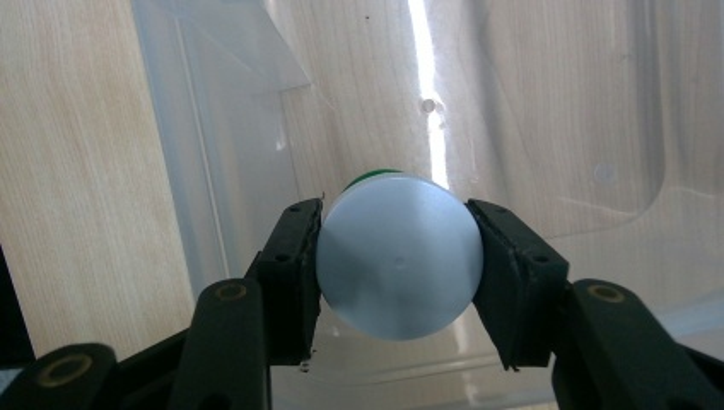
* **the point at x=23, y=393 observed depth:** 4.8 centimeters
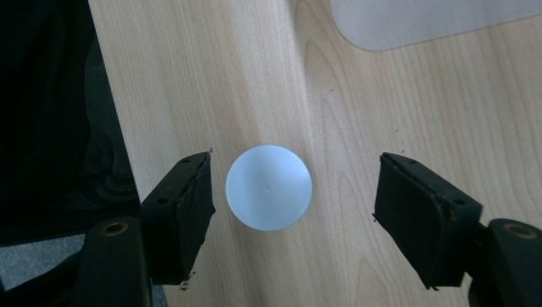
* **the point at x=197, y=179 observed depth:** 8.5 centimeters
